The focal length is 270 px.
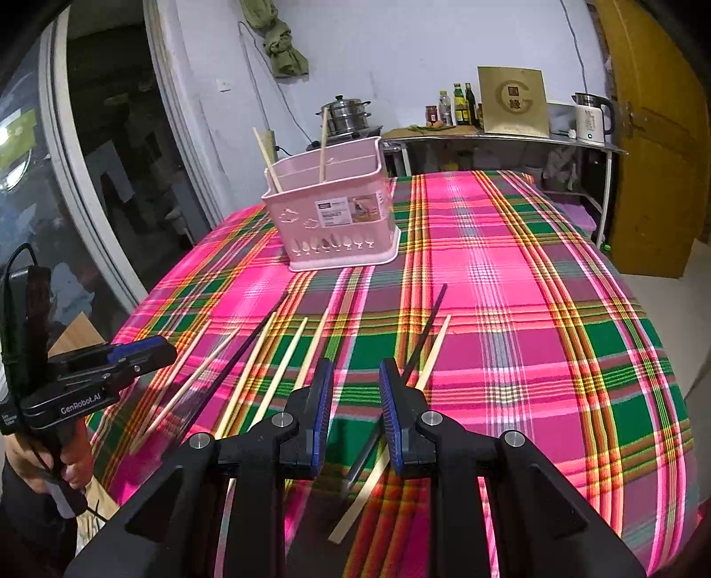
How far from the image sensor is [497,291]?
0.236m

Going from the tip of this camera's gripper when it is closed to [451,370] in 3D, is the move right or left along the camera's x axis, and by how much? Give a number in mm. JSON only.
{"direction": "right", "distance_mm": 71}

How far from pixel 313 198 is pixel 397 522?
0.990 ft

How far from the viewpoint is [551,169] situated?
1.051 meters

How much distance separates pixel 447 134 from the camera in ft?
3.098

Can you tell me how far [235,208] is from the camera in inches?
47.90

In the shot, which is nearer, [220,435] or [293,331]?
[220,435]

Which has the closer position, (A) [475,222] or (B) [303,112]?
(A) [475,222]

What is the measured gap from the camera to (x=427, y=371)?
19.3cm

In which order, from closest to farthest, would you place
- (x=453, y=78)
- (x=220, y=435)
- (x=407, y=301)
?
(x=220, y=435), (x=407, y=301), (x=453, y=78)

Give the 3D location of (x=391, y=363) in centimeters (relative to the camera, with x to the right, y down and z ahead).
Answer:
(1.6, 2.9, 11.7)

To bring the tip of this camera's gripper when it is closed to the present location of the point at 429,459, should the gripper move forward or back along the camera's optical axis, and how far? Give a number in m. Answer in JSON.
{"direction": "back", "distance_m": 0.064}

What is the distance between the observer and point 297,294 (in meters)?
0.314

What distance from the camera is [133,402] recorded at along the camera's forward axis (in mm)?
230

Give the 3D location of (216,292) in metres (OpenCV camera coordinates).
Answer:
(-0.205, -0.008, 0.373)

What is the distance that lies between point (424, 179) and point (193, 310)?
52.2 cm

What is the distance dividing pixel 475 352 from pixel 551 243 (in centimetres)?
19.8

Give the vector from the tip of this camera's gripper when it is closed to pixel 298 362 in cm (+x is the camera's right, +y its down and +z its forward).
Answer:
(-4.9, 2.0, 10.2)

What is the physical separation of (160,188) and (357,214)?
327.0 cm

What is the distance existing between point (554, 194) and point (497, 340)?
147.2 cm

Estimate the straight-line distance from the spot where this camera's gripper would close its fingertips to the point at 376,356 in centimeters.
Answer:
9.0

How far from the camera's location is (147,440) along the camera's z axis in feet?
0.611

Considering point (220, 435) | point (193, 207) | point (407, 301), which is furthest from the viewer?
point (193, 207)

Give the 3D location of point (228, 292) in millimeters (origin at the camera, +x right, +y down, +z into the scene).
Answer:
(-179, -8, 363)

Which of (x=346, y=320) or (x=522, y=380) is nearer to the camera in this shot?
(x=522, y=380)

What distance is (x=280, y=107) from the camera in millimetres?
1308

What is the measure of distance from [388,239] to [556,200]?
4.668 ft
